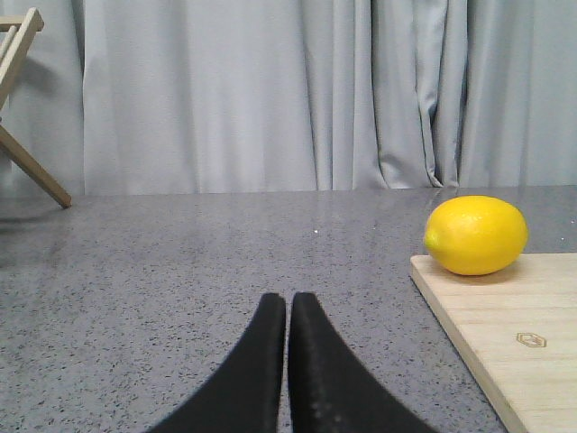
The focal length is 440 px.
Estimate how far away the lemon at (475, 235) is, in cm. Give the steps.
Real span ≈ 7.9 cm
Edge pixels: (425, 235), (527, 235)
Apparent span = 527 - 425 = 102 px
Depth = focal length · real span / apparent span = 440 · 7.9 / 102 = 34.1 cm
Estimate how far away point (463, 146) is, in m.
0.725
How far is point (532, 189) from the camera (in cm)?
71.8
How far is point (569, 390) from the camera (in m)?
0.238
